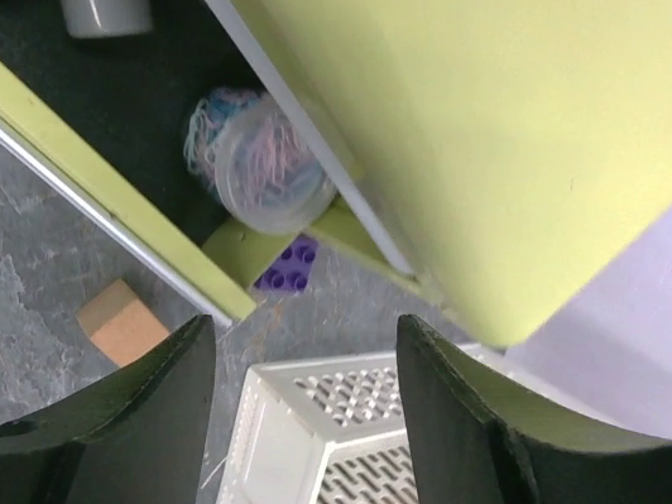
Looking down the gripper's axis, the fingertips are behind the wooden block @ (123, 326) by 6 centimeters.
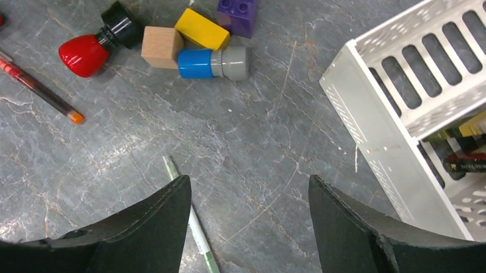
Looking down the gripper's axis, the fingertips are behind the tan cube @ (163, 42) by 16 centimeters.
